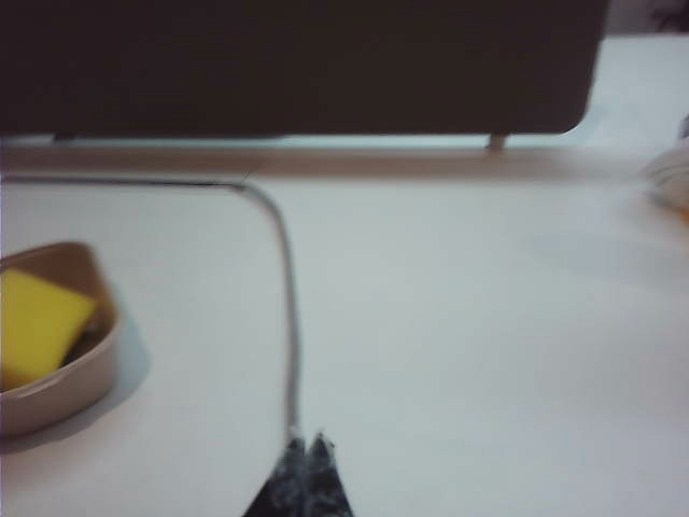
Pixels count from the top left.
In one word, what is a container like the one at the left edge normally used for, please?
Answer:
Storage
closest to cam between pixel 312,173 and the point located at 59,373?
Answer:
point located at 59,373
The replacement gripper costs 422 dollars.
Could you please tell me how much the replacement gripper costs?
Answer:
422 dollars
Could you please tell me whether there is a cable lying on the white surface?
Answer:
Yes, there is.
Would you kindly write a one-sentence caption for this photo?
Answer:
A blurry view of a white surface with a yellow item in a container on the left and a large dark panel across the top.
